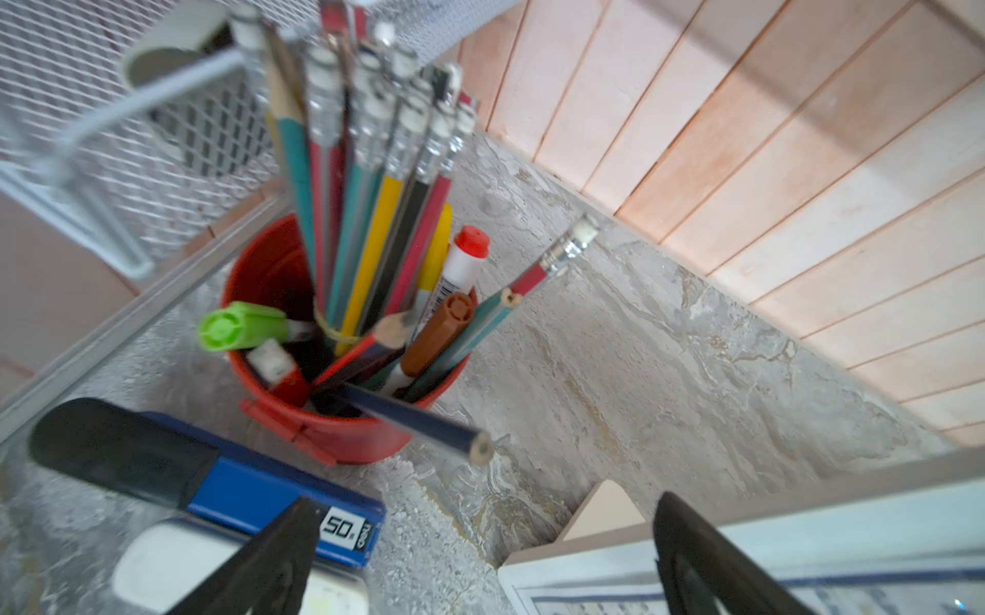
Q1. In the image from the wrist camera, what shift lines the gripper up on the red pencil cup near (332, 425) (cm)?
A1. 5.1 left; 0.5 up

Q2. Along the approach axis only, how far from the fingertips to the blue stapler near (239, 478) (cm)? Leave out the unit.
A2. 4.6

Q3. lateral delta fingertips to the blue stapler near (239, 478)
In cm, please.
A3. 11.1 left

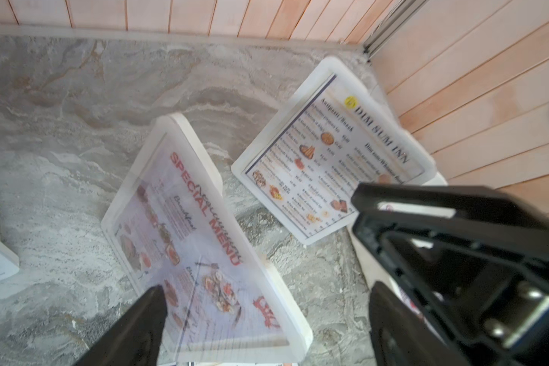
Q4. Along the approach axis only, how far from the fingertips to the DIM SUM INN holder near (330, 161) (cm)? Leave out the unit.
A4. 21.0

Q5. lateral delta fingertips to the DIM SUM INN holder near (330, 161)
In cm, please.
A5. 7.8 right

